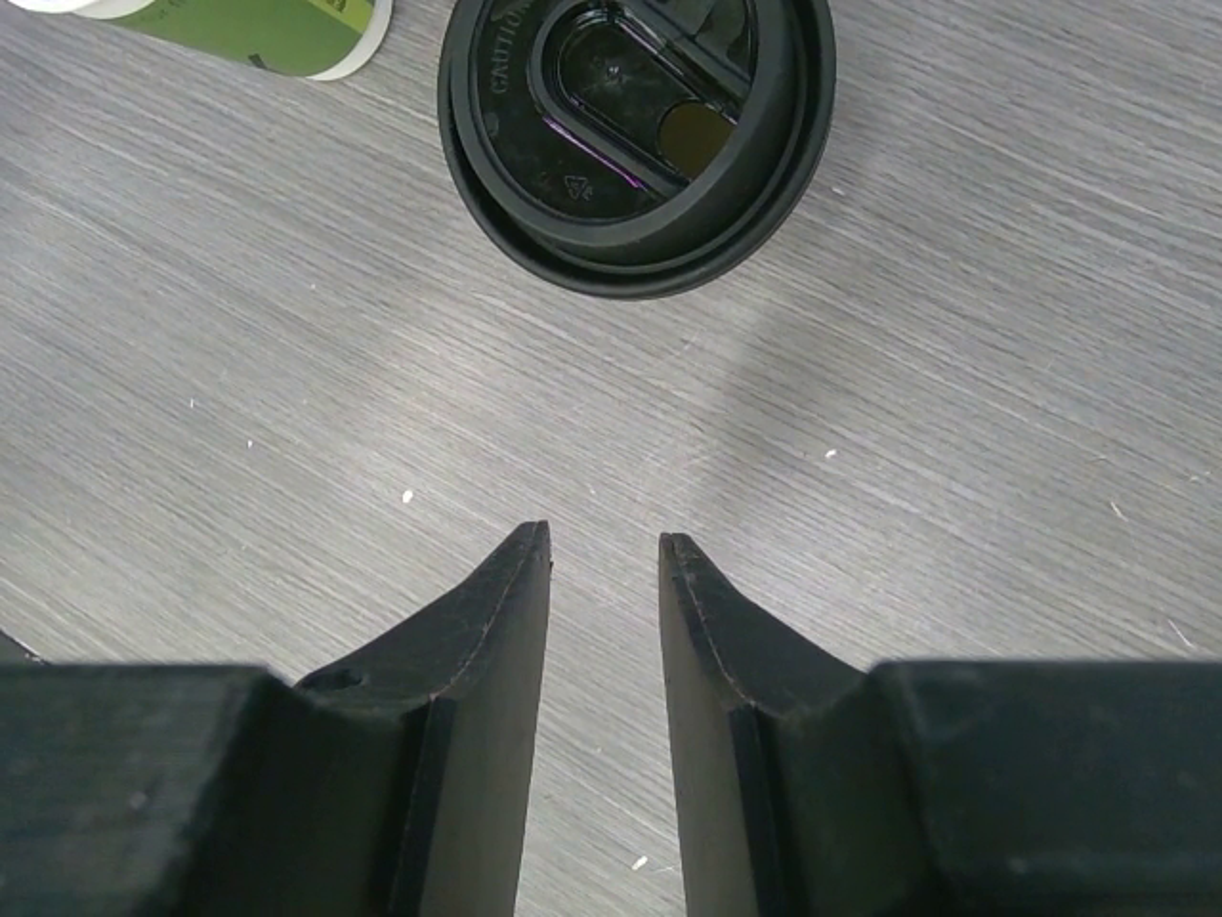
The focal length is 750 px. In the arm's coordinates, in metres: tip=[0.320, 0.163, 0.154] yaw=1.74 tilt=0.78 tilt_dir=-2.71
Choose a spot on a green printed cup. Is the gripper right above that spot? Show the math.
Green printed cup: pixel (319, 39)
Spot straight below the gripper: (699, 459)
Gap right in the picture ≈ -0.129 m
Gap up in the picture ≈ 0.148 m
Picture right, in the arm's axes = (cos(yaw), sin(yaw)) = (cos(1.74), sin(1.74)) = (-0.168, 0.986)
Picture up, in the arm's axes = (-sin(yaw), cos(yaw)) = (-0.986, -0.168)
Move = gap right × picture right + gap up × picture up = -0.129 × (-0.168, 0.986) + 0.148 × (-0.986, -0.168) = (-0.124, -0.152) m
New position = tip + move = (0.320, 0.163) + (-0.124, -0.152) = (0.196, 0.011) m
Distance to move = √((-0.124)² + (-0.152)²) = 0.196 m
Lined up (within 0.02 m)? 0.196 ≥ 0.02, so no
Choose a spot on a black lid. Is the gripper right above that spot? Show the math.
Black lid: pixel (634, 142)
Spot straight below the gripper: (699, 459)
Gap right in the picture ≈ 0.003 m
Gap up in the picture ≈ 0.083 m
Picture right, in the arm's axes = (cos(yaw), sin(yaw)) = (cos(1.74), sin(1.74)) = (-0.168, 0.986)
Picture up, in the arm's axes = (-sin(yaw), cos(yaw)) = (-0.986, -0.168)
Move = gap right × picture right + gap up × picture up = 0.003 × (-0.168, 0.986) + 0.083 × (-0.986, -0.168) = (-0.082, -0.011) m
New position = tip + move = (0.320, 0.163) + (-0.082, -0.011) = (0.238, 0.152) m
Distance to move = √((-0.082)² + (-0.011)²) = 0.083 m
Lined up (within 0.02 m)? 0.083 ≥ 0.02, so no
